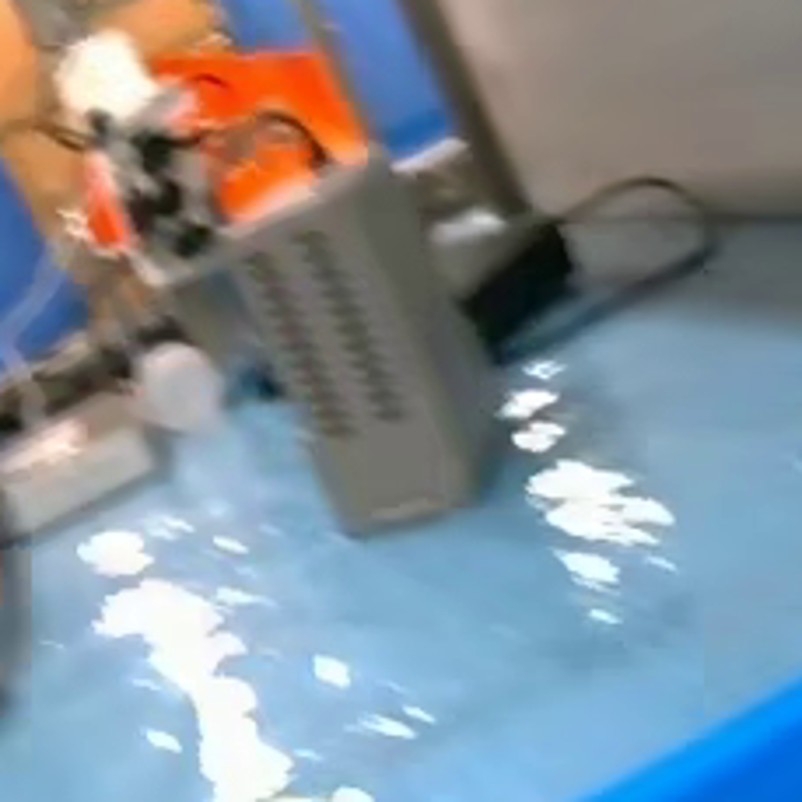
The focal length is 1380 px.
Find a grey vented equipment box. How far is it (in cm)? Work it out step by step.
Pixel: (369, 341)
Endpoints: (296, 200), (451, 507)
Size in pixels = √((451 − 296)² + (507 − 200)²) = 344 px
True size ≈ 17.4 cm
Distance from the camera = focal length × true size ÷ size in pixels = 1380 × 17.4 ÷ 344 = 69.8 cm
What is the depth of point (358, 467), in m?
0.71
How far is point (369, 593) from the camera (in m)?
0.65
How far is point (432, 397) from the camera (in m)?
0.69
